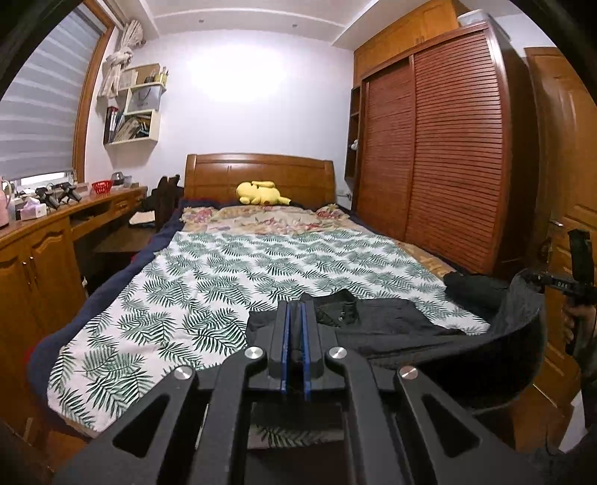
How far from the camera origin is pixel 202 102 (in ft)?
5.79

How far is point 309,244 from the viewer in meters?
1.22

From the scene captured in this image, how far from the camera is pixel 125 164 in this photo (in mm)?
1731

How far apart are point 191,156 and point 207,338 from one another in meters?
1.95

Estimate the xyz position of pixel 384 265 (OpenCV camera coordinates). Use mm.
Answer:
(394, 75, 970)

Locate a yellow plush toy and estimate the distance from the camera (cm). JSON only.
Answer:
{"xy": [261, 194], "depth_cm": 191.1}

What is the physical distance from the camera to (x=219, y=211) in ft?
5.67

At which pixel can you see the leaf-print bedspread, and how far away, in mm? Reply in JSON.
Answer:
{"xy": [224, 276], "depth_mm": 764}

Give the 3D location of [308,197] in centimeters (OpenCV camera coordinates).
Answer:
(11.7, -50.1, 221.0)

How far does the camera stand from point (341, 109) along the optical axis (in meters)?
2.13

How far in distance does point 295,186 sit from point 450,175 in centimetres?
145.7

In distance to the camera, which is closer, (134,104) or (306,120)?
(134,104)

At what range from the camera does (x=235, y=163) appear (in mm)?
2004

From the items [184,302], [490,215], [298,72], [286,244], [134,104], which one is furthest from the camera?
[298,72]

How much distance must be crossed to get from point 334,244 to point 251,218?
778mm

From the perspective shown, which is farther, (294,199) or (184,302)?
(294,199)

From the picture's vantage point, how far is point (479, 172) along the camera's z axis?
31.52 inches

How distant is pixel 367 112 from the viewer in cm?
174.4

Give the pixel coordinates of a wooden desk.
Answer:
[45, 239]

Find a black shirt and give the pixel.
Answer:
(396, 325)

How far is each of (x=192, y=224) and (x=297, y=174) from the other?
45.80 inches
